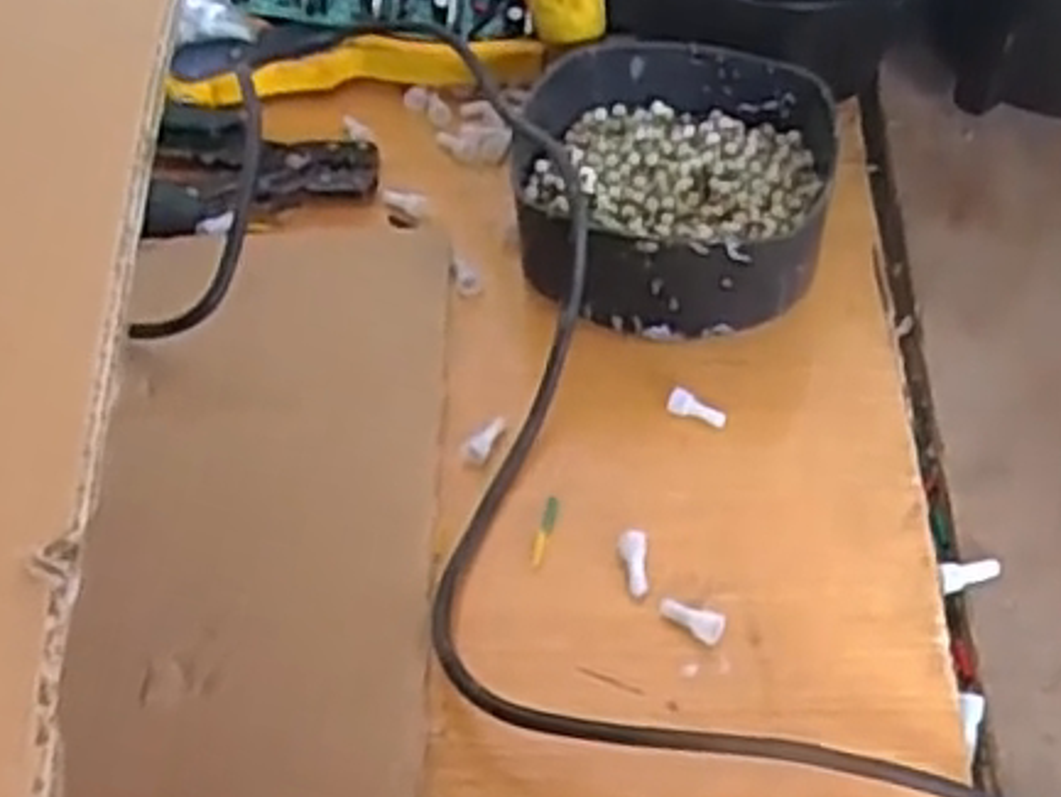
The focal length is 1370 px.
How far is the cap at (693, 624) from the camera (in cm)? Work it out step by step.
Edge pixels: (658, 606), (724, 633)
True size ~ 2.2 cm
Size in the image = sqrt((724 - 658)**2 + (633 - 606)**2) = 71 px
Depth = focal length * true size / size in the image = 1370 * 2.2 / 71 = 42.5 cm
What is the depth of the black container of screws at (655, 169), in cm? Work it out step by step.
Edge pixels: (512, 173), (834, 173)
True size ~ 12.4 cm
Size in the image = 834 - 512 = 322 px
Depth = focal length * true size / size in the image = 1370 * 12.4 / 322 = 52.8 cm
